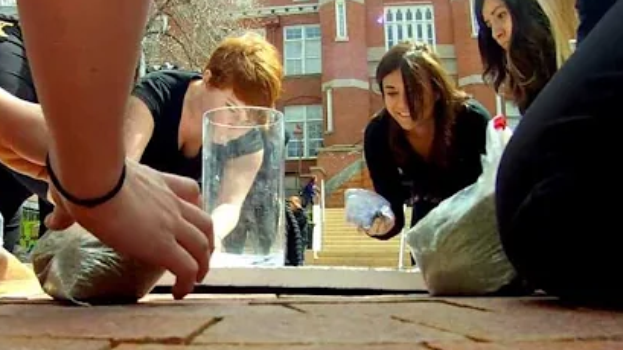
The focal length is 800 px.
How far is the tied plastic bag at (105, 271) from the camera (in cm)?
157.0
